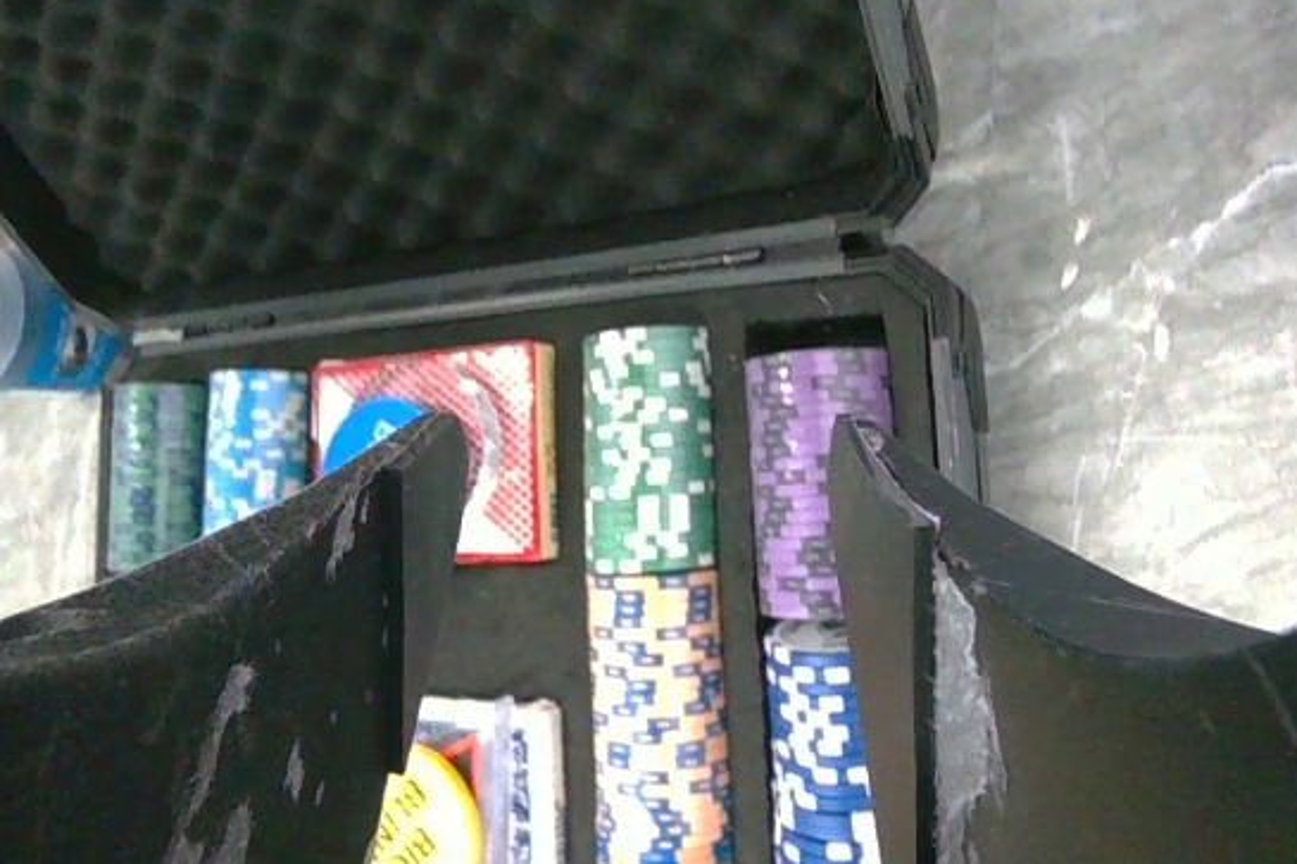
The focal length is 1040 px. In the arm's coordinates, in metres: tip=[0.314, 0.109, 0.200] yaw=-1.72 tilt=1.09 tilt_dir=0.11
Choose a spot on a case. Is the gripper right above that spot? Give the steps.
Case: pixel (396, 46)
Going straight down, the gripper lands at: (947, 456)
Error right in the image: about -0.137 m
Error up in the image: about 0.121 m
Image right, in the arm's axes = (cos(yaw), sin(yaw)) = (cos(-1.72), sin(-1.72)) = (-0.149, -0.989)
Image up, in the arm's axes = (-sin(yaw), cos(yaw)) = (0.989, -0.149)
Move = error right * image right + error up * image up = -0.137 * (-0.149, -0.989) + 0.121 * (0.989, -0.149) = (0.140, 0.117) m
Target = tip + move = (0.314, 0.109) + (0.140, 0.117) = (0.454, 0.226) m
Distance to move = sqrt(0.140^2 + 0.117^2) = 0.182 m
Lined up (within 0.02 m)? 0.182 >= 0.02, so no
